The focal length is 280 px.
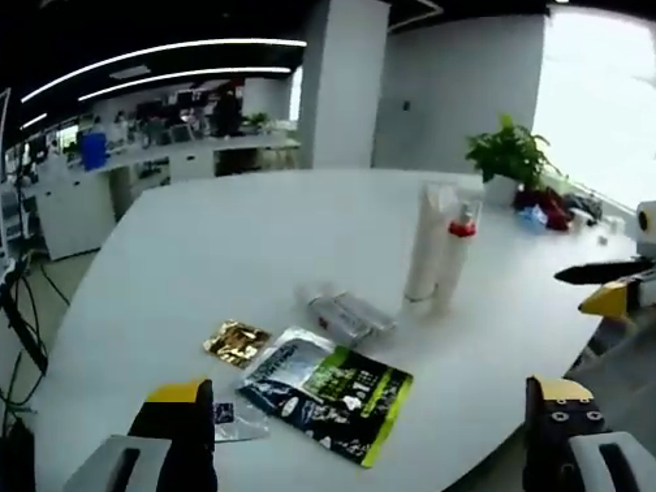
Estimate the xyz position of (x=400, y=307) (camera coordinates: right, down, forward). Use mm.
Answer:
(102, 88, 375)

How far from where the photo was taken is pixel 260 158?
331.0 centimetres

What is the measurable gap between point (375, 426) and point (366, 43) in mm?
3162

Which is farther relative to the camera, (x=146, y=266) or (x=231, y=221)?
(x=231, y=221)

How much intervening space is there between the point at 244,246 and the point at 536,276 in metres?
0.615

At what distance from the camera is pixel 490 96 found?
2.069 meters

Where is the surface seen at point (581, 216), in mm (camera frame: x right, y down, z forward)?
(1065, -153, 802)

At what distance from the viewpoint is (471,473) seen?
156 millimetres

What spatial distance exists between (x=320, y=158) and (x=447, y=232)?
269.2 centimetres

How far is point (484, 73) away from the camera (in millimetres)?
2035

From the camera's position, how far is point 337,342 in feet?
1.017

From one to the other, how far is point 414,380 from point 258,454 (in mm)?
178

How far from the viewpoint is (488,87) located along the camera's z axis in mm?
2052

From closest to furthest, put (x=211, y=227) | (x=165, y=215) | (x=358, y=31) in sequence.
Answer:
(x=211, y=227) < (x=165, y=215) < (x=358, y=31)

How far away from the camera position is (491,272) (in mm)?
472

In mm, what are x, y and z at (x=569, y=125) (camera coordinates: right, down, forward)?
(1937, -1070, 1458)

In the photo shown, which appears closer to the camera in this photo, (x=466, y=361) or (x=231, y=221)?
(x=466, y=361)

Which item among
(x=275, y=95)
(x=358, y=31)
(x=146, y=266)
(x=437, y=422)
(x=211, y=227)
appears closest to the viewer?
(x=437, y=422)

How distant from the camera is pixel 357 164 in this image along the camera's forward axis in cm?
306.5

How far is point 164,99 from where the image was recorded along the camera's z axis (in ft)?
12.628

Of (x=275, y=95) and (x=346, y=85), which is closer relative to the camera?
(x=346, y=85)

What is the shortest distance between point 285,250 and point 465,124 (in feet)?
8.897

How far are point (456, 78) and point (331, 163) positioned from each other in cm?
169.7
